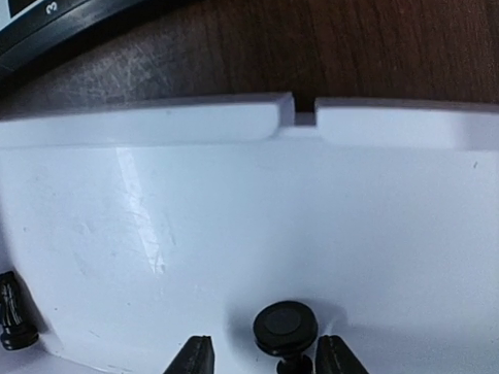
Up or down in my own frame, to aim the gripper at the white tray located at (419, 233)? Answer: up
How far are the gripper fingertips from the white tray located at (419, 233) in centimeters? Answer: 5.5
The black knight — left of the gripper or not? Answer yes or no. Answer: yes
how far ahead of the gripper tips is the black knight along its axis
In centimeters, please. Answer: 1.3
